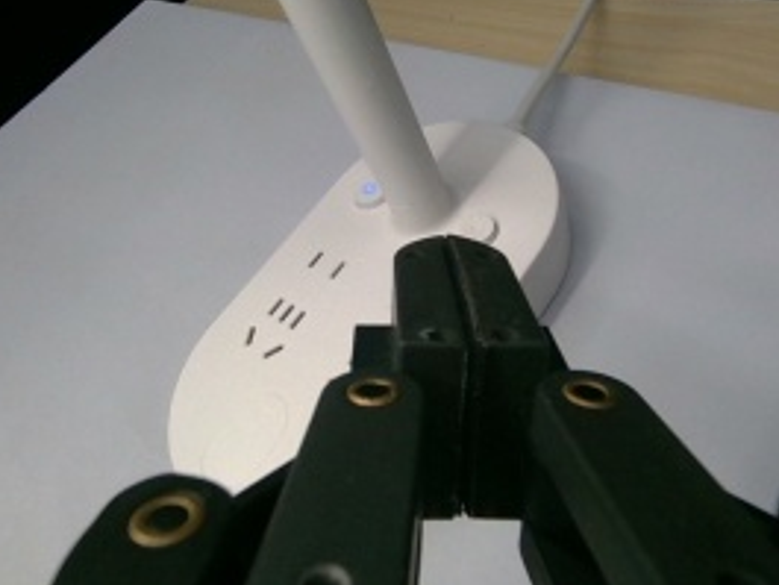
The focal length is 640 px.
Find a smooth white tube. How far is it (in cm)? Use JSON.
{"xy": [398, 160], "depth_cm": 21.2}
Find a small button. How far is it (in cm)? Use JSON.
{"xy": [363, 201], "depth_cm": 25.7}
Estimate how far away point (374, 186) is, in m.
0.260
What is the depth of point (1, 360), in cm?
33.6
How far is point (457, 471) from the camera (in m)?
0.080
